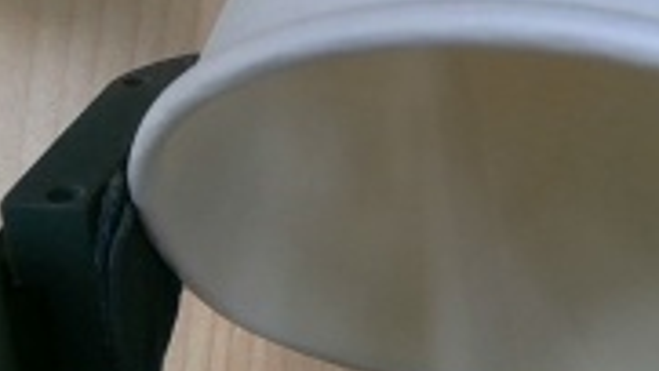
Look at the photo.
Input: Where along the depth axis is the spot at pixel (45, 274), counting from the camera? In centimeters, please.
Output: around 7.6 centimeters
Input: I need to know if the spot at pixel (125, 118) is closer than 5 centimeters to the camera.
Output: no
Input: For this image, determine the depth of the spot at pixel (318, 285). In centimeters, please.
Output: around 10.0 centimeters
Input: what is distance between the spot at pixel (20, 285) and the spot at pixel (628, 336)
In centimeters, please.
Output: around 6.8 centimeters
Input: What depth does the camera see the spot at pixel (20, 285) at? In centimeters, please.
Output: around 7.7 centimeters
